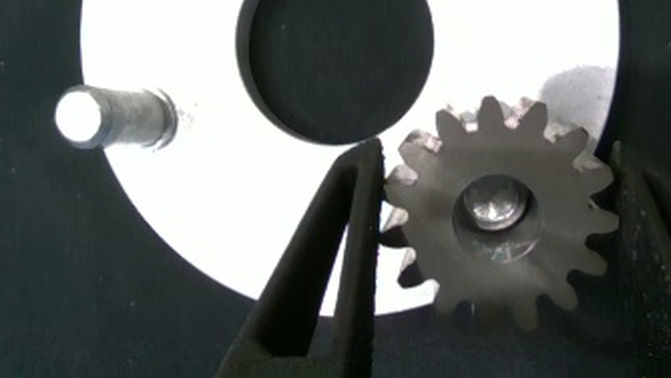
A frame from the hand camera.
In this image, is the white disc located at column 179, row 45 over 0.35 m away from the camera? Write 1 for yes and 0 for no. 0
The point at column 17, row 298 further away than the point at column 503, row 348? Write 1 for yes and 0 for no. 1
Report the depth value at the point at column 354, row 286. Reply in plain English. The point at column 354, row 286 lies at roughly 0.088 m from the camera.
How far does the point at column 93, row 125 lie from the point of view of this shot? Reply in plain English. The camera is separated from the point at column 93, row 125 by 0.152 m.
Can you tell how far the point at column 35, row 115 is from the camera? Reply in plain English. The distance between the lens and the point at column 35, row 115 is 0.195 m.
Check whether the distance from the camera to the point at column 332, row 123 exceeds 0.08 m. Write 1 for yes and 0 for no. 1
